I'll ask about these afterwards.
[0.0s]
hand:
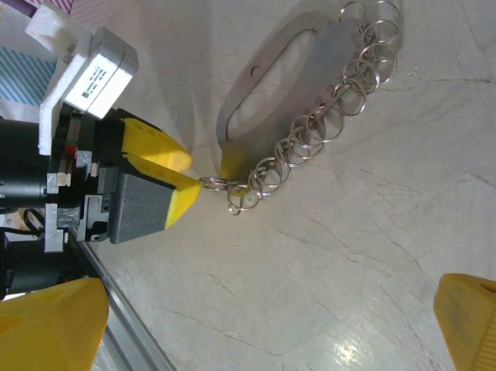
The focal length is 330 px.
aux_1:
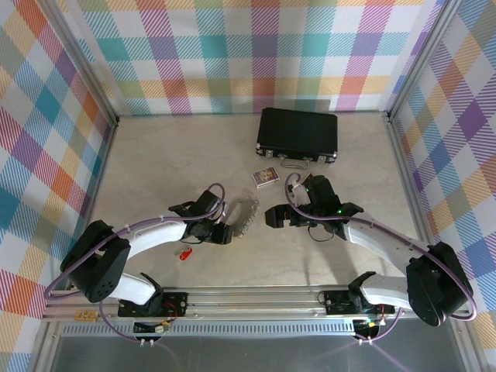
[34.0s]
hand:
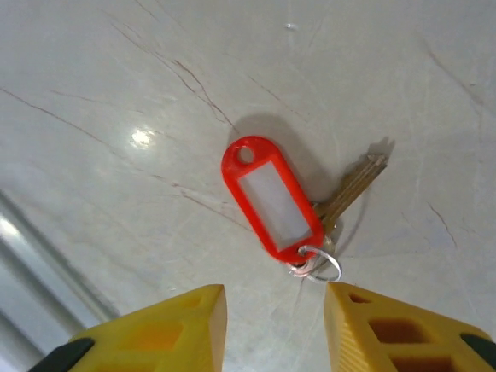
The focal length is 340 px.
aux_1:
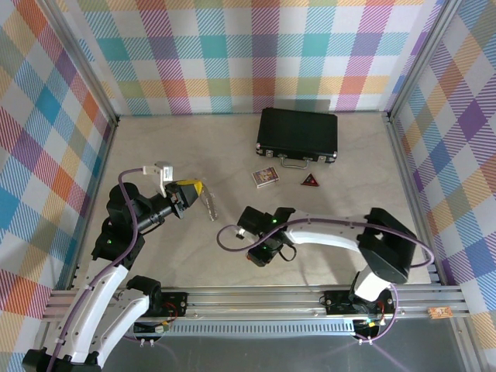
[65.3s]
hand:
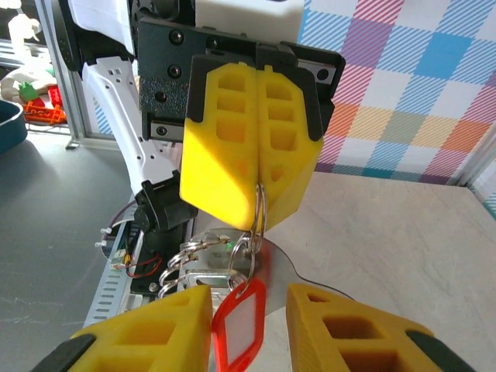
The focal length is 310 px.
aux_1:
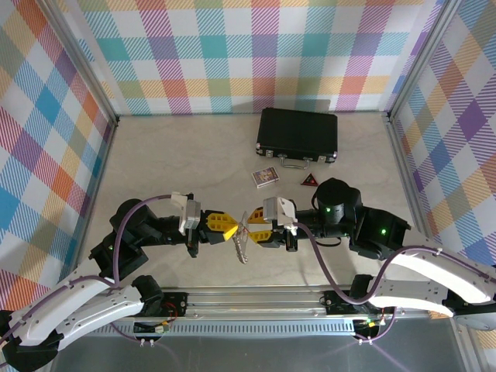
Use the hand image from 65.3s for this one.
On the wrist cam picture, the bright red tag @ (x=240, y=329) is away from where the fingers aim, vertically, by 2 centimeters down.
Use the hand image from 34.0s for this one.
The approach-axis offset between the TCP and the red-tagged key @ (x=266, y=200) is 4 centimeters.
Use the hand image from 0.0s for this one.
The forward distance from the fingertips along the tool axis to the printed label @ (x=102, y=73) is 12 centimeters.
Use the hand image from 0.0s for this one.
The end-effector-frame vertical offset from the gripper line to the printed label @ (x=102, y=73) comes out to 4 centimeters up.
